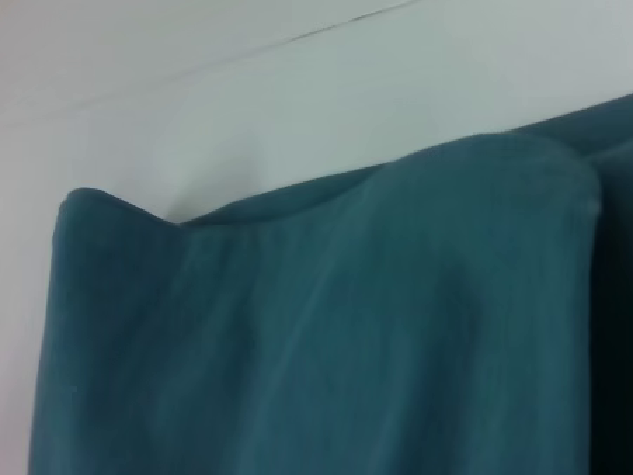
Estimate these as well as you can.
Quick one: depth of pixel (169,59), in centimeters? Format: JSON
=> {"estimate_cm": 42}
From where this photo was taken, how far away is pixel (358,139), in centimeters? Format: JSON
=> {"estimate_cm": 32}
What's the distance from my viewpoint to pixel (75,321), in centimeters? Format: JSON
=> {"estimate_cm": 29}
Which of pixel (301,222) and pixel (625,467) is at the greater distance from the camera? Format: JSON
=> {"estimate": "pixel (301,222)"}
